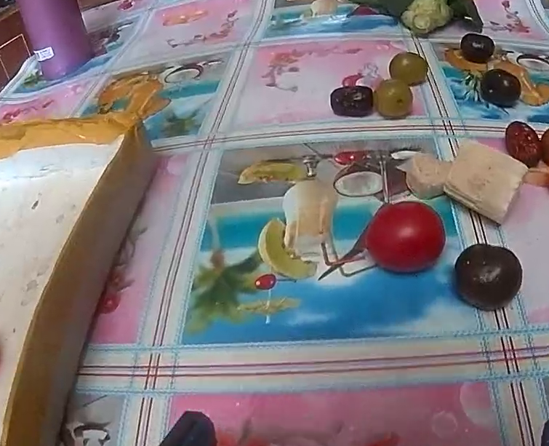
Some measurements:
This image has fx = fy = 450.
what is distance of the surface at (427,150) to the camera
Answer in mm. 237 millimetres
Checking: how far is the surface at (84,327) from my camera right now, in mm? 184 millimetres
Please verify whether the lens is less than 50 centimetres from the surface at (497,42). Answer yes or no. yes
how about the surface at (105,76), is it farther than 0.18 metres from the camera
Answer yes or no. yes
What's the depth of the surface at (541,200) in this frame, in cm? 20.0 centimetres
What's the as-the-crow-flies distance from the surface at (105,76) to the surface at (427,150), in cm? 31.4 centimetres
